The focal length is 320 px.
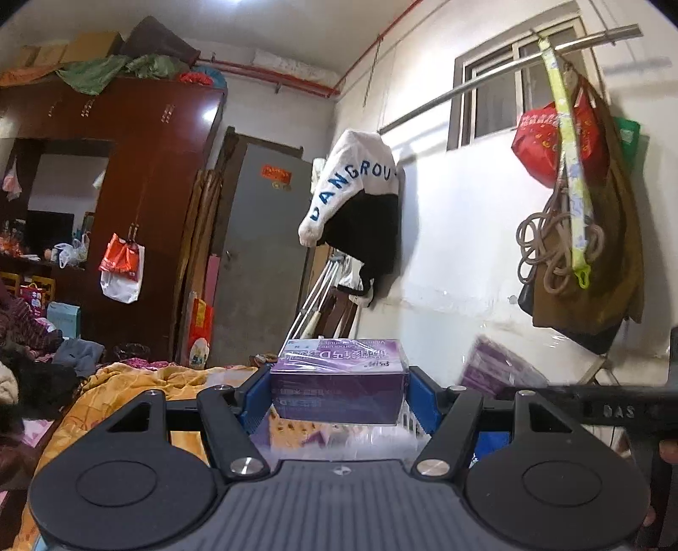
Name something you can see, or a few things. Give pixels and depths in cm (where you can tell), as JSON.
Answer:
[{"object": "orange bedspread", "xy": [140, 390]}, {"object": "purple medicine box", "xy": [339, 384], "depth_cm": 13.1}]

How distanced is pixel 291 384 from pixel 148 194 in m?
2.444

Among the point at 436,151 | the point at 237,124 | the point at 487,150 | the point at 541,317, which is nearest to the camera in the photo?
the point at 541,317

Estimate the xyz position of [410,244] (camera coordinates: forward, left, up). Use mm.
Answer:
(1393, -325, 258)

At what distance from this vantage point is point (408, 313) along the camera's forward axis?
1.334 meters

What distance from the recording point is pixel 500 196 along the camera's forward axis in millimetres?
926

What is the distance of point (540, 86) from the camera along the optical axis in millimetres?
803

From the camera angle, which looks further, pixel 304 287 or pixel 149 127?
pixel 304 287

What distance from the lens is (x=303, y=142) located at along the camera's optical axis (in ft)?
9.278

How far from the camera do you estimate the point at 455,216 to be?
1132mm

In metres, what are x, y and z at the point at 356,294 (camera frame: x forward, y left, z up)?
(1.560, -0.086, 0.032)

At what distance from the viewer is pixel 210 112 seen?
2023 millimetres

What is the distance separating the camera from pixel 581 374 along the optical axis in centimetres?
58.8

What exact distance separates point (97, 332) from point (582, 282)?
270.9 centimetres

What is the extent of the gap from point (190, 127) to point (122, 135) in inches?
22.86

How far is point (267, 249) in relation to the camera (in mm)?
2695

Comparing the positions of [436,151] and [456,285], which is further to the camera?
[436,151]

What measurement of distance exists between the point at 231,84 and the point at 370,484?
3440 mm
